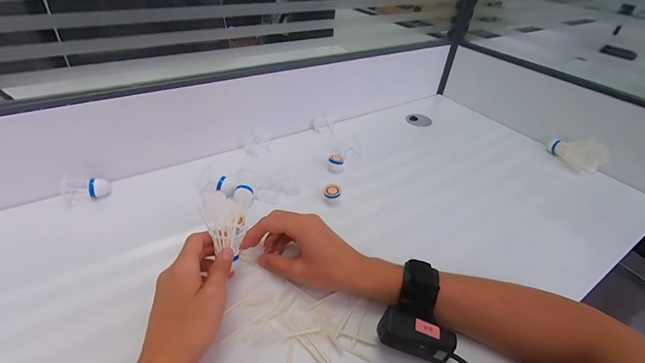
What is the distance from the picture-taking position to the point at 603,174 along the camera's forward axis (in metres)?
0.589

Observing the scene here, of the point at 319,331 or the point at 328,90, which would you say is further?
the point at 328,90

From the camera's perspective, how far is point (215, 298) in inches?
11.42

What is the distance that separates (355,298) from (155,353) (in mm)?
201

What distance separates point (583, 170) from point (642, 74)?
0.670 feet

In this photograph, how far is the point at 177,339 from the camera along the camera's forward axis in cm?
26.4

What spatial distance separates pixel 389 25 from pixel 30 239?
990mm

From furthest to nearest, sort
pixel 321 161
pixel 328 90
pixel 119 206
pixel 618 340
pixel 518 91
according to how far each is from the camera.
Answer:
pixel 328 90 → pixel 518 91 → pixel 321 161 → pixel 119 206 → pixel 618 340

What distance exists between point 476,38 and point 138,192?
2.705ft

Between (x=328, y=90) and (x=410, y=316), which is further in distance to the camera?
(x=328, y=90)

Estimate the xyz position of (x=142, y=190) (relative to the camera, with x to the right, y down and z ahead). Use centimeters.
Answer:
(-28.6, 1.5, 49.8)

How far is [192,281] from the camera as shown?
289 millimetres

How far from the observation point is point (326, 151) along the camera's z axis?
60.4 cm

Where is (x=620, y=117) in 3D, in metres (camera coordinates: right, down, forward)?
(0.526, -0.113, 0.554)

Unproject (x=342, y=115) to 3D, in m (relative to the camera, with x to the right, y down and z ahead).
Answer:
(0.079, -0.256, 1.222)

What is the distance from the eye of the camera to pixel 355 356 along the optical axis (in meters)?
0.315

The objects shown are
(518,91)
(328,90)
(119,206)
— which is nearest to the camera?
(119,206)

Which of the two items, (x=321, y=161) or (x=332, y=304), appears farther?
(x=321, y=161)

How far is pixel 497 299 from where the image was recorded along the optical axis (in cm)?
31.1

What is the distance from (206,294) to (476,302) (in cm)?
26.1

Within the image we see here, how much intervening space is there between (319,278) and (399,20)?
2.986 feet

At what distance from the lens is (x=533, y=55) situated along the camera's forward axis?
0.714 m

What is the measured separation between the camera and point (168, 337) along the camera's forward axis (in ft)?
0.865
